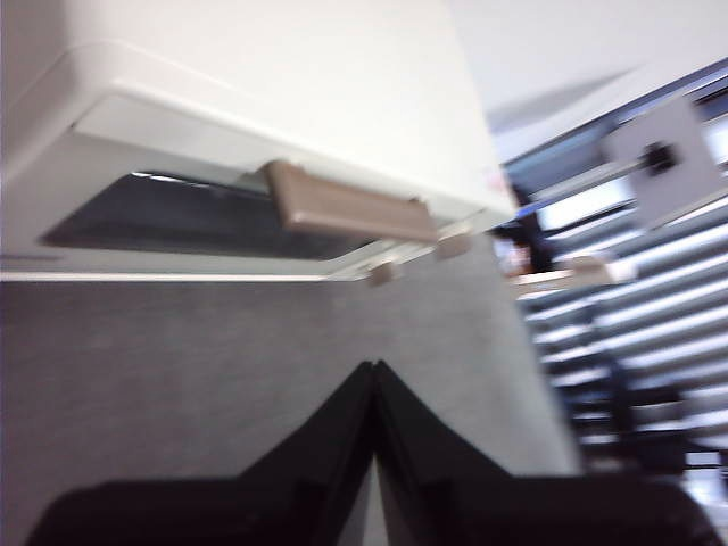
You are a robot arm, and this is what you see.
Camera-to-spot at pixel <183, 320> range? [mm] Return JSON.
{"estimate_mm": 375}
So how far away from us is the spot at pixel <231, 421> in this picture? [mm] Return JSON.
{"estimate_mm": 379}
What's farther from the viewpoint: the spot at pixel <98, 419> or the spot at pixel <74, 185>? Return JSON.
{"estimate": "spot at pixel <98, 419>"}
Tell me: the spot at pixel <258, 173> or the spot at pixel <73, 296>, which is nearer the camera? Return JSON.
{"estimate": "spot at pixel <258, 173>"}
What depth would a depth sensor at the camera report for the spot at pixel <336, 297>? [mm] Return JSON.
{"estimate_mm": 534}
